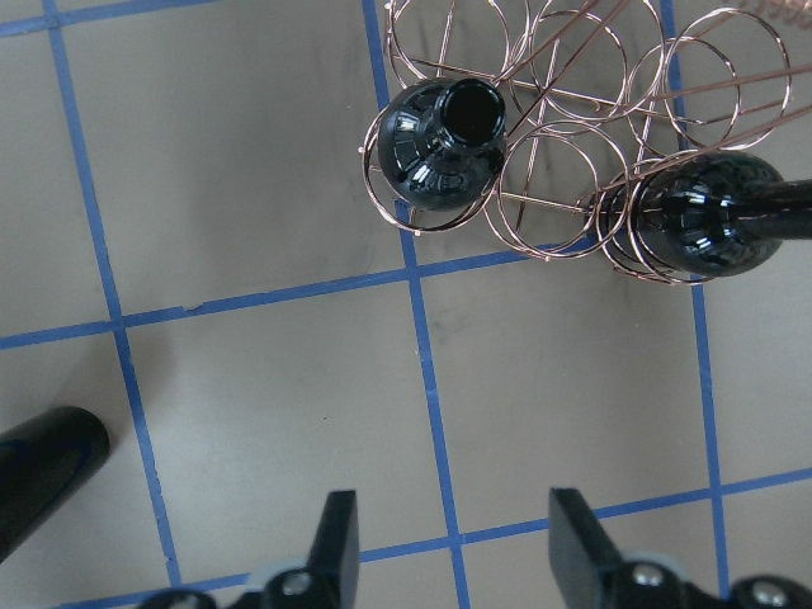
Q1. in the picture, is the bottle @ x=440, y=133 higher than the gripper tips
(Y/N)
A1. Y.

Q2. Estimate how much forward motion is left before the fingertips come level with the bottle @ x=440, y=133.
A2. 83 mm ahead.

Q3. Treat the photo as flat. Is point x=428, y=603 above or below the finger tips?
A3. Point x=428, y=603 appears below the finger tips in the photo.

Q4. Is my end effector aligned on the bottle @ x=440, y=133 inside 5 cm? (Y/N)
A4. N

